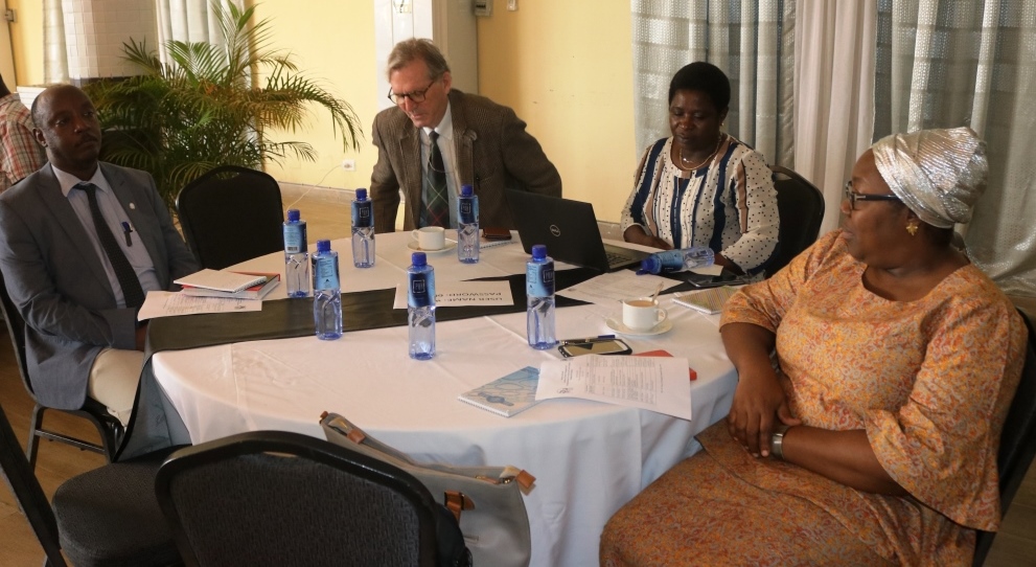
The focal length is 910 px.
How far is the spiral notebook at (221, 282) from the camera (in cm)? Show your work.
Edge pixels: (174, 282), (269, 280)
Physical size ≈ 25.6 cm
Size in pixels = √((269 − 174)² + (282 − 280)²) = 95 px
Depth = focal length × physical size / size in pixels = 910 × 25.6 / 95 = 245.2 cm
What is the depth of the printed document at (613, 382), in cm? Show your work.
Edge pixels: (539, 369), (690, 388)
Physical size ≈ 29.4 cm
Size in pixels = √((690 − 539)² + (388 − 369)²) = 152 px
Depth = focal length × physical size / size in pixels = 910 × 29.4 / 152 = 176.0 cm
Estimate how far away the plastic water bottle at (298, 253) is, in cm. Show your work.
Edge pixels: (294, 209), (299, 298)
Physical size ≈ 23.7 cm
Size in pixels = √((299 − 294)² + (298 − 209)²) = 89 px
Depth = focal length × physical size / size in pixels = 910 × 23.7 / 89 = 242.3 cm
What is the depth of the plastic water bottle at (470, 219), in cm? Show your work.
Edge pixels: (468, 185), (468, 263)
Physical size ≈ 23.8 cm
Size in pixels = 263 − 185 = 78 px
Depth = focal length × physical size / size in pixels = 910 × 23.8 / 78 = 277.7 cm
